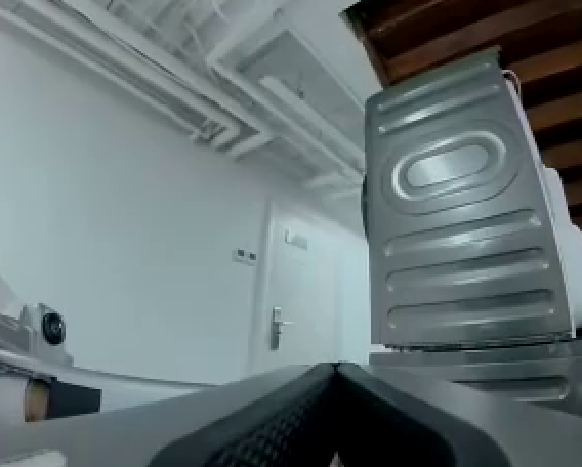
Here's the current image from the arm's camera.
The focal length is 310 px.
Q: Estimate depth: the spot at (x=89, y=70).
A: 180.8 cm
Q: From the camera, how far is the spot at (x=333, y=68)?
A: 170.7 cm
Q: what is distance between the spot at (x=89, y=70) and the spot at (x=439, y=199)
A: 230.0 cm
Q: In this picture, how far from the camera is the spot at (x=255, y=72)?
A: 207.5 cm
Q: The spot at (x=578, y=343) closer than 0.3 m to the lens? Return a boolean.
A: false
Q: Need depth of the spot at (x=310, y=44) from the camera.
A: 155.9 cm
